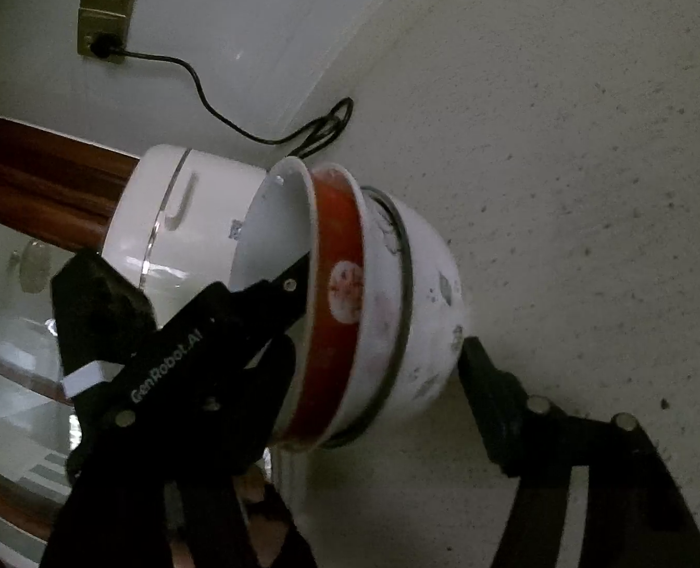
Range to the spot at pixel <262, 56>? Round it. About 30 cm from the camera.
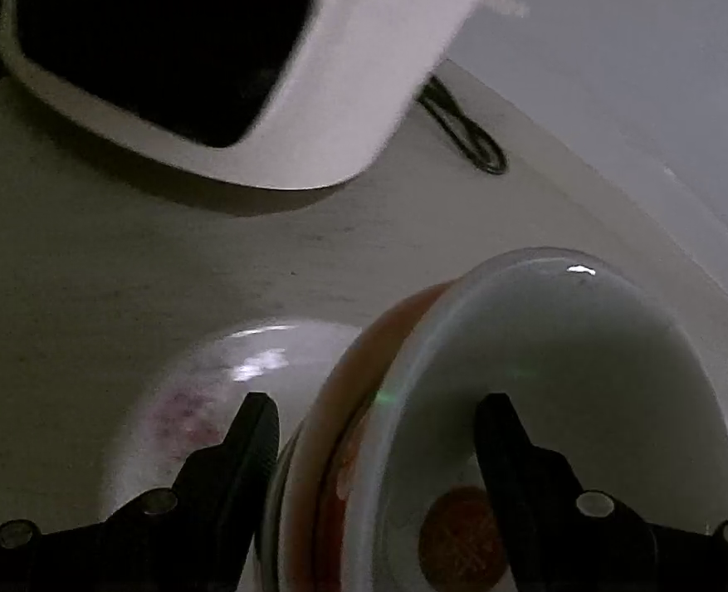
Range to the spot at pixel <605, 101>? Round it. About 36 cm from the camera.
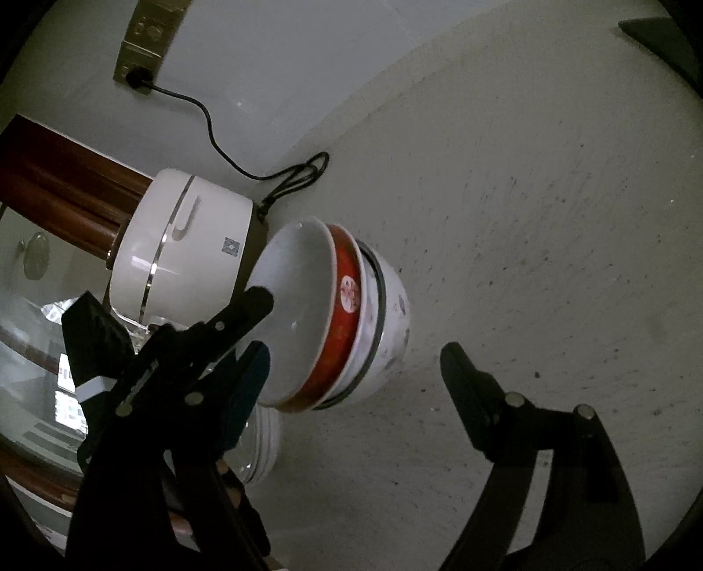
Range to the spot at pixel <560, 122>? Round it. About 12 cm from the camera.
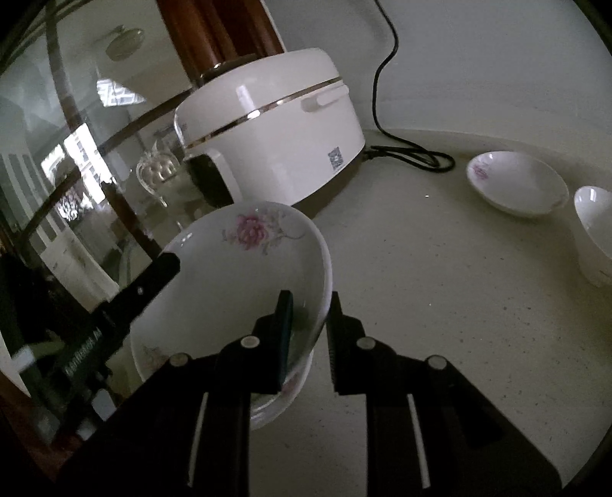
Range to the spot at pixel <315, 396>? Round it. About 14 cm from the camera.
